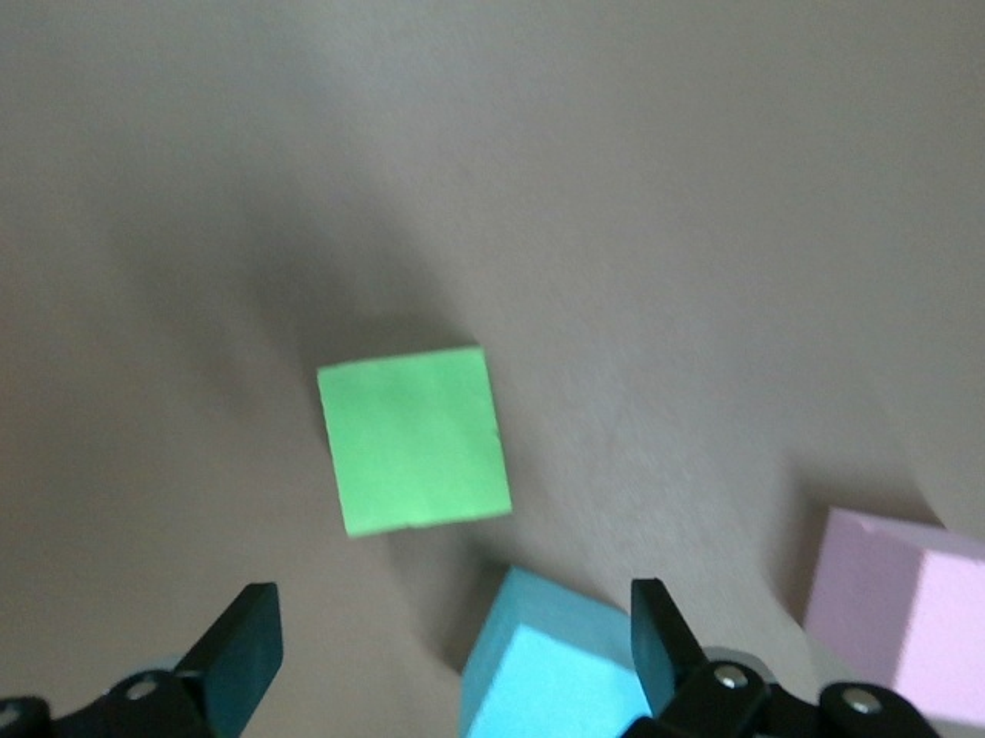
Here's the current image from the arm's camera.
With x counting up from the image's left edge, would assigning the green block @ (416,445)'s x to the pink block @ (898,598) by mistake give an x that is too small or too large?
(A) too small
(B) too large
(A)
Starting at the pink block @ (898,598) and applying the offset to the green block @ (416,445) twice, on which side of the green block @ (416,445) do you land, right or left?
(A) left
(B) right
(A)
Which is safer from a crop that removes the top part of the photo, the green block @ (416,445) or the pink block @ (898,598)?
(A) the pink block
(B) the green block
(A)
Starting a slow downward pan at the top of the picture, which would a viewer see before the other: the pink block @ (898,598) or the green block @ (416,445)?
(A) the pink block
(B) the green block
(B)
